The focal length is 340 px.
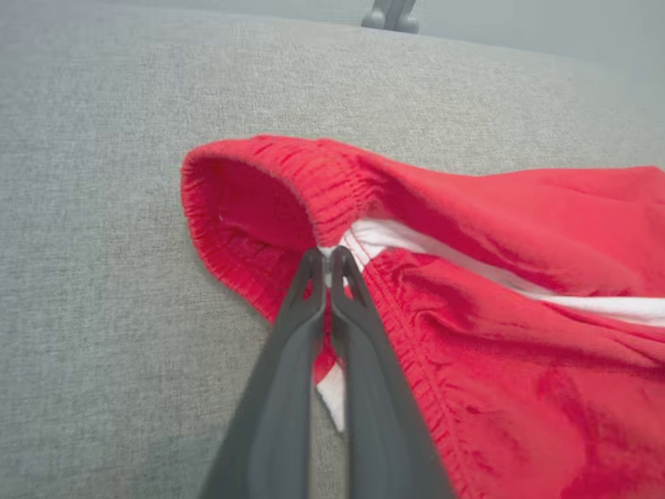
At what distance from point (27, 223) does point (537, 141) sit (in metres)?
0.321

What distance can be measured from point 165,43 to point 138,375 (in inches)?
8.32

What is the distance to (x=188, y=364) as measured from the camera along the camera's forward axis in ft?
0.431

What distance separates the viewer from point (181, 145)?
0.574 ft

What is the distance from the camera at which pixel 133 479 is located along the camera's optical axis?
113mm

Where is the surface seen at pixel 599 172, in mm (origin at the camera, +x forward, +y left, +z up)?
(230, -182, 52)

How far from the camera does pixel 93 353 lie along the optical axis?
0.409ft

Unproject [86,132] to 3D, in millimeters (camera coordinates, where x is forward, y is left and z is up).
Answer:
(165, 129, 61)

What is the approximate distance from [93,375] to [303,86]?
0.200m

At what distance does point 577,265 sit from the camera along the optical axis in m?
0.170

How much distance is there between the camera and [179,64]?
20.6cm

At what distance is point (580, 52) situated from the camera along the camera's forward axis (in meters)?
0.693

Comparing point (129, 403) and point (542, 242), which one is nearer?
point (129, 403)

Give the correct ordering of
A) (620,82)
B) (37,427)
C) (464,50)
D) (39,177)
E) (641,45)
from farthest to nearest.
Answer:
(641,45)
(620,82)
(464,50)
(39,177)
(37,427)

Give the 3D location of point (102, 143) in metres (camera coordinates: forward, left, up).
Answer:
(0.164, 0.119, 0.055)

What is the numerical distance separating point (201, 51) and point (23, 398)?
0.217 metres

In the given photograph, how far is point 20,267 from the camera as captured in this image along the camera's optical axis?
0.130 meters

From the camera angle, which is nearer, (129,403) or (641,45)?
(129,403)

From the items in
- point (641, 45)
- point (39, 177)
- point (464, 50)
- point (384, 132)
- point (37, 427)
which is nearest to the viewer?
point (37, 427)

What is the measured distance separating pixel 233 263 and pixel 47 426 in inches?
3.50

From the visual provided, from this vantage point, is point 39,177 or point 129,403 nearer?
point 129,403

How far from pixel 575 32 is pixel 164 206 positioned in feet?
2.835

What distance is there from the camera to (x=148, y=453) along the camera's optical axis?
11.7 cm
